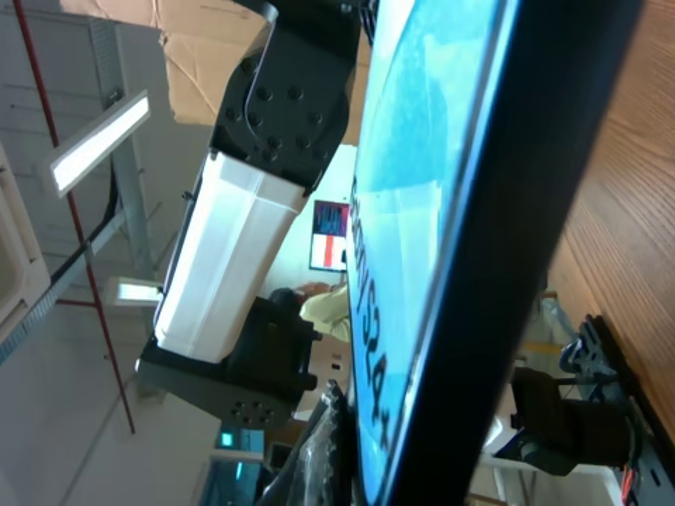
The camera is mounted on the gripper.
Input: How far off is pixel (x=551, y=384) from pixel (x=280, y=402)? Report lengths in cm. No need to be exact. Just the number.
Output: 27
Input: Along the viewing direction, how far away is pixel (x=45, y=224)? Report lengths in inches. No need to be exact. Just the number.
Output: 143
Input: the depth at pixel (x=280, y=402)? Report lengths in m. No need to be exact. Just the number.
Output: 0.36
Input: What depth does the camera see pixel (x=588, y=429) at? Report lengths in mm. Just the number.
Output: 425
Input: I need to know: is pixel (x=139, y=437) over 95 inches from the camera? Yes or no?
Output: yes
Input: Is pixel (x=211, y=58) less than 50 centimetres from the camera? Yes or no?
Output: no
